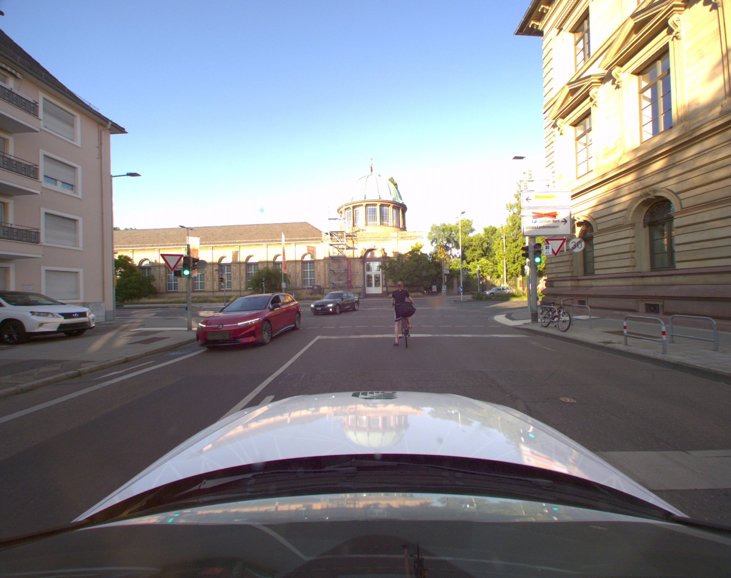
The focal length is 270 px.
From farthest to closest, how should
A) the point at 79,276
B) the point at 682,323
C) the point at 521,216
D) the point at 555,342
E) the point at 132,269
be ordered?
the point at 132,269 → the point at 79,276 → the point at 521,216 → the point at 682,323 → the point at 555,342

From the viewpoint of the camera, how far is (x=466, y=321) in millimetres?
12730

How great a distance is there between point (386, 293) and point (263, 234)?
2473 cm

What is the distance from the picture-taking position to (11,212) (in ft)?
37.9

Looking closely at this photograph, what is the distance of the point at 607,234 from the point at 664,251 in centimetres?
188

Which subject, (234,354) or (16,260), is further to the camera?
(16,260)

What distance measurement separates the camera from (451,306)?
2117cm

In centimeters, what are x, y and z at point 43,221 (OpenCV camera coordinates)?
(-1510, -298, 1263)

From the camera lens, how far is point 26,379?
530 centimetres

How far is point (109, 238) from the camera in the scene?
51.8 feet

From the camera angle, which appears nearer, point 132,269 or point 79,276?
point 79,276

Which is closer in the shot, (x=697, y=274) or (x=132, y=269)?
(x=697, y=274)

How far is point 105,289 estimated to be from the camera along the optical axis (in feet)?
50.6

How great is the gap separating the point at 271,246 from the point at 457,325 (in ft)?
136

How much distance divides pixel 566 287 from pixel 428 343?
10382 millimetres

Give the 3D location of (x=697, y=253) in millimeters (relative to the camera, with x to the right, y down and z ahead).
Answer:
(9696, -985, 8116)

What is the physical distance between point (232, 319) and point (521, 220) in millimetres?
11197

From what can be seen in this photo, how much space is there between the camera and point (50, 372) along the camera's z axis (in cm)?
574

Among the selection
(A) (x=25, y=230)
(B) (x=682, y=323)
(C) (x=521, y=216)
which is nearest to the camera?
(B) (x=682, y=323)

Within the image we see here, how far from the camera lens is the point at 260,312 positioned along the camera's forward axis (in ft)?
26.9

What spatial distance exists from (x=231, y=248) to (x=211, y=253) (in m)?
3.64

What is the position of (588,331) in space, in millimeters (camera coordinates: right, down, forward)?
(6687, 1330, 8383)

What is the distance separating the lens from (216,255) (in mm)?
47315
